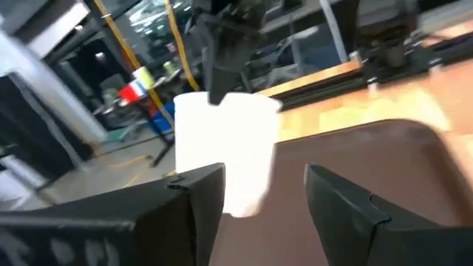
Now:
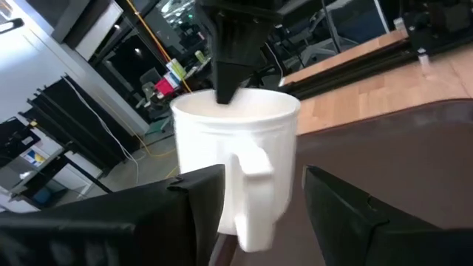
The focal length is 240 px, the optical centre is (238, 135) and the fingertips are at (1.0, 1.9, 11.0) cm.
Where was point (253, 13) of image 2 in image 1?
[244, 32]
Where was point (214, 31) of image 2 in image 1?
[212, 43]
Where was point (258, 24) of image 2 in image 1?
[247, 42]
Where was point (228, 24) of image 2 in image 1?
[223, 39]
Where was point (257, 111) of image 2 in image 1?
[244, 111]
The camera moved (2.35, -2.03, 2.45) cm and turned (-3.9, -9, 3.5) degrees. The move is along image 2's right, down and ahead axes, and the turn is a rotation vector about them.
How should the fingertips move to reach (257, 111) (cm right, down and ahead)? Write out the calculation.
Match in image 1: (244, 111)
Lens distortion: small
Without the rotation = (244, 111) rotated by (3.9, 9, -3.5) degrees = (280, 92)
Shift in x = 280 − 257 = 23 px
Pixels from centre = 280 − 238 = 42 px
Depth = (focal length × move right − pixels from centre × move ahead) ÷ shift = (240 × 2.35 − 42 × 2.45) ÷ 23 = (564 − 102.9) ÷ 23 = 461.1 ÷ 23 = 20.0 cm
Right of the camera = (x − centre x) × depth ÷ focal length = (257 − 238) × 20.0 ÷ 240 = 1.6 cm
Down from the camera = (y − centre y) × depth ÷ focal length = (111 − 135) × 20.0 ÷ 240 = -2.0 cm
From the fingertips = (right, down, depth) − fingertips = (1.6, -2.0, 20.0) − (1.0, 1.9, 11.0) = (0.6, -3.9, 9.0) cm
Would the fingertips close on that exact spot? no
